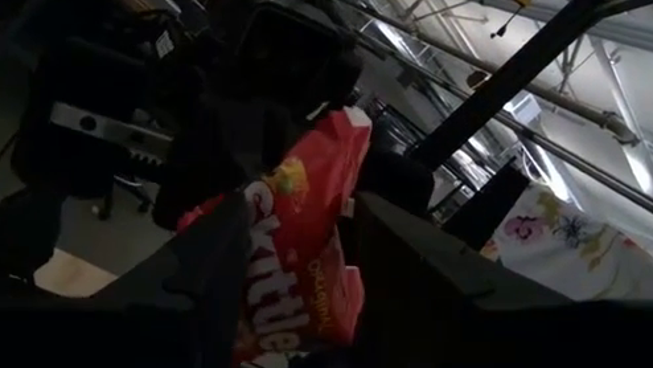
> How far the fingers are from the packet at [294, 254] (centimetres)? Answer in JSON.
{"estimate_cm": 1.2}
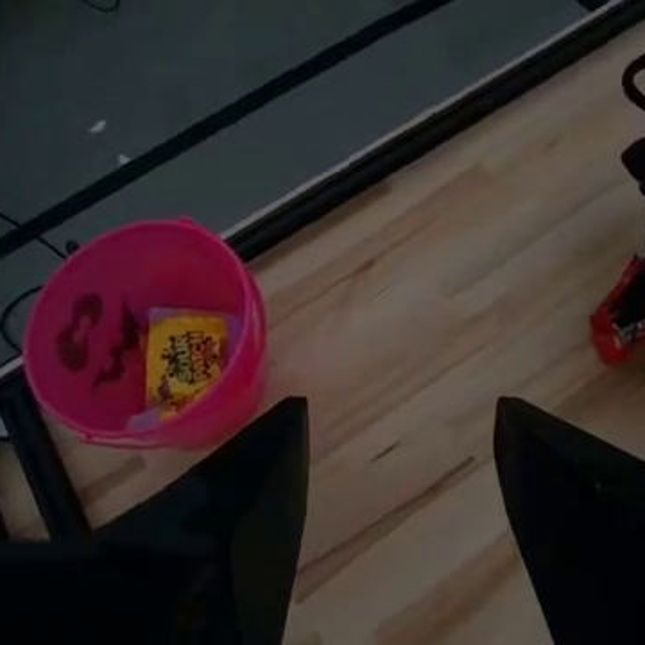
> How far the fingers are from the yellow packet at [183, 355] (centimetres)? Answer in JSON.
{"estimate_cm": 34.3}
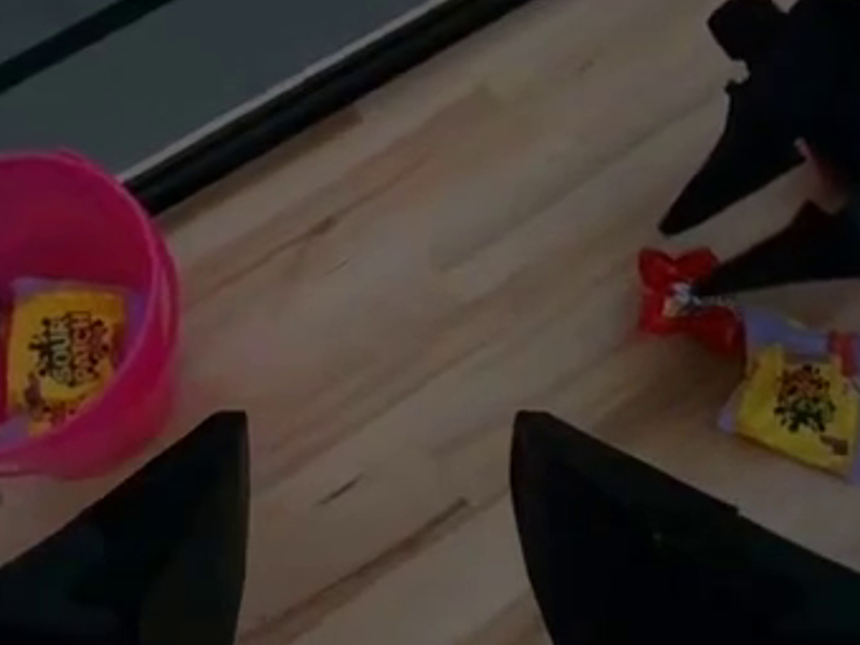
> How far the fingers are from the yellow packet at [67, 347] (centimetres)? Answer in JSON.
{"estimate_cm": 34.2}
